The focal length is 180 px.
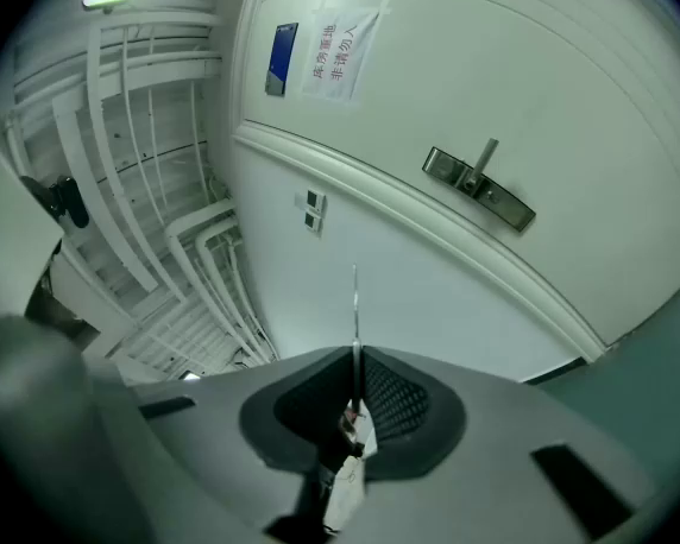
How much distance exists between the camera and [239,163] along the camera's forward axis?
837mm

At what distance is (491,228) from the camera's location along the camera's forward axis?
38.7 centimetres

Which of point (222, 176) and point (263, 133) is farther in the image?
point (222, 176)

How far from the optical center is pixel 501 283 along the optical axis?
1.410ft

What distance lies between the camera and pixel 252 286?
186.8cm

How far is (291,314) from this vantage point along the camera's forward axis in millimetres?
1609

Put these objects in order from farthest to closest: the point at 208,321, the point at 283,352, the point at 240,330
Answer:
the point at 283,352
the point at 240,330
the point at 208,321

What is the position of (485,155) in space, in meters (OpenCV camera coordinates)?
(0.303, -0.246, 0.261)

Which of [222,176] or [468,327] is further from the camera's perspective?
[222,176]

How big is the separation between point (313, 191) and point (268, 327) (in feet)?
8.048

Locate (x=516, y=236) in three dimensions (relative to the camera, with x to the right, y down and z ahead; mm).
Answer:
(483, -90, 354)

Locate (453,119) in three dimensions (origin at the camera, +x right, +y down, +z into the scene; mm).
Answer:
(262, -362, 290)

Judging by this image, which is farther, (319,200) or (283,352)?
(283,352)

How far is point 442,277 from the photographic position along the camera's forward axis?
56.4 cm

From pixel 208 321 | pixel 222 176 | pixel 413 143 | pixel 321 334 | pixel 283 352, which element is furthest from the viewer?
pixel 283 352

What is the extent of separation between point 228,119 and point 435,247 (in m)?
1.145

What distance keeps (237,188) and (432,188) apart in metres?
1.098

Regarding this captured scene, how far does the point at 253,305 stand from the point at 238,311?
0.490m

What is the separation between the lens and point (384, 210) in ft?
1.715

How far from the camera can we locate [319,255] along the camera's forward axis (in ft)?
2.912

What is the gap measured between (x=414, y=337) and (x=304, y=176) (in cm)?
89.7

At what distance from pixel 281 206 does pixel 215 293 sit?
1.152 meters

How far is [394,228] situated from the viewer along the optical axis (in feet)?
1.865
